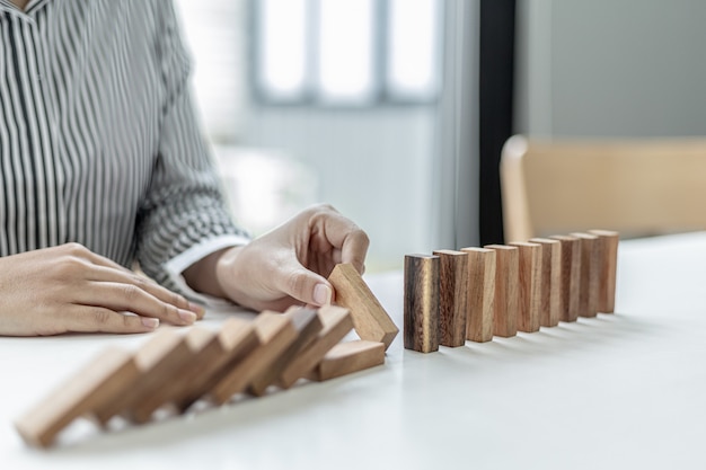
In the depth comparison of the wooden block @ (x=78, y=396) and the surface at (x=343, y=287), the closer one is the wooden block @ (x=78, y=396).
In the depth comparison of the surface at (x=248, y=337) and the surface at (x=467, y=278), the closer one is the surface at (x=248, y=337).
The surface at (x=496, y=256) sits 1.02 m from the camera.
The 3D distance between the wooden block @ (x=78, y=396) and the surface at (x=248, y=337) comes to 0.10 m.
